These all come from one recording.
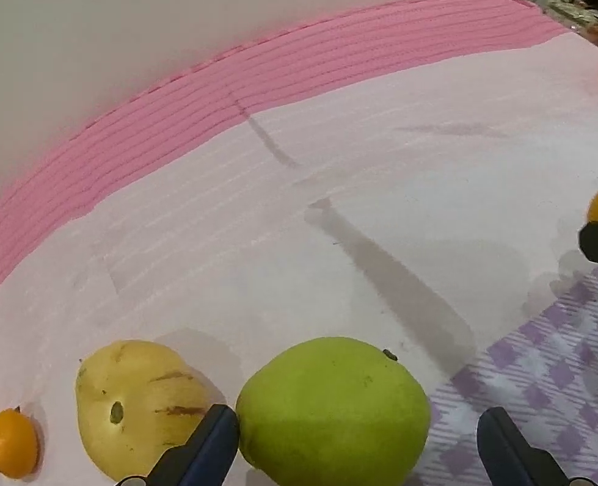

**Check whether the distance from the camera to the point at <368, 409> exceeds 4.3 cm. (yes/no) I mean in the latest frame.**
yes

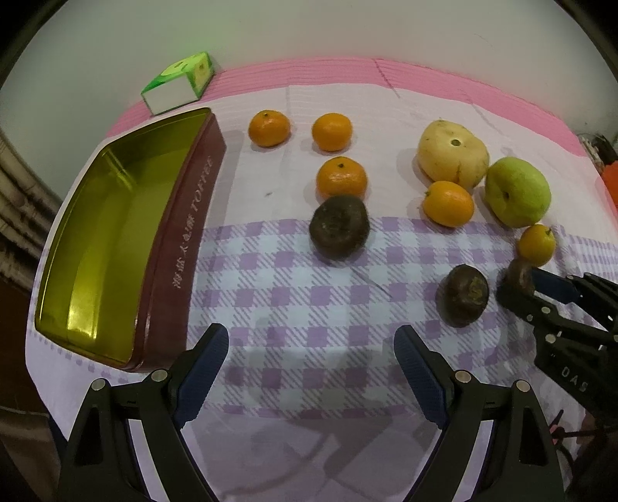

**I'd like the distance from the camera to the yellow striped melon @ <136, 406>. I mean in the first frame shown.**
12.5 cm

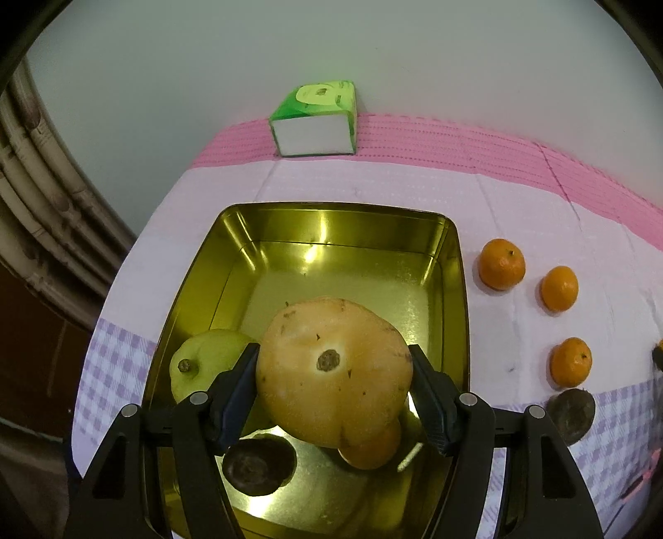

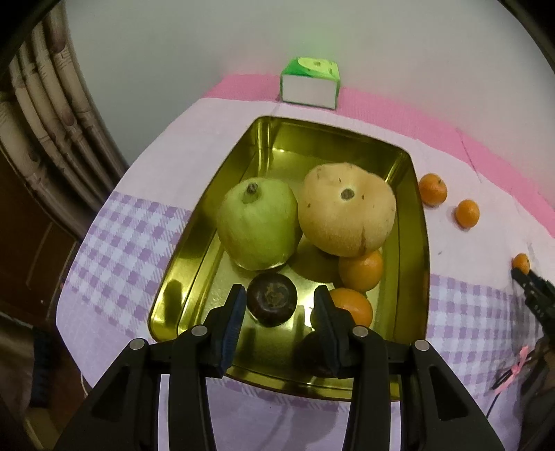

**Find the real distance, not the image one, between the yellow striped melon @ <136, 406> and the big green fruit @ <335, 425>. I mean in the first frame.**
8.0 cm

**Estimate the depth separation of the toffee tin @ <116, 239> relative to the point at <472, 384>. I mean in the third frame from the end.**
12.3 cm

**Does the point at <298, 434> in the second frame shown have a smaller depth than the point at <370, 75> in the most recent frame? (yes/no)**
yes

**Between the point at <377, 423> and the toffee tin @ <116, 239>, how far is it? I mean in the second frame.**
27.6 cm

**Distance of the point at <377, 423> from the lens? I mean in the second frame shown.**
11.4 cm

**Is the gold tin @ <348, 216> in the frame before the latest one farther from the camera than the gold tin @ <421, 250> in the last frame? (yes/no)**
yes

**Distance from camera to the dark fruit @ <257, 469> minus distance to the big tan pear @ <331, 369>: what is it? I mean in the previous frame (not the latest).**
2.3 cm

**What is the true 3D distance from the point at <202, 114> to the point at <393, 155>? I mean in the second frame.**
19.5 cm

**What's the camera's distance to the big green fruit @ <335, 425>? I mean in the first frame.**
9.6 cm

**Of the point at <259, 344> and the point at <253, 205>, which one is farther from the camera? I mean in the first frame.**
the point at <253, 205>

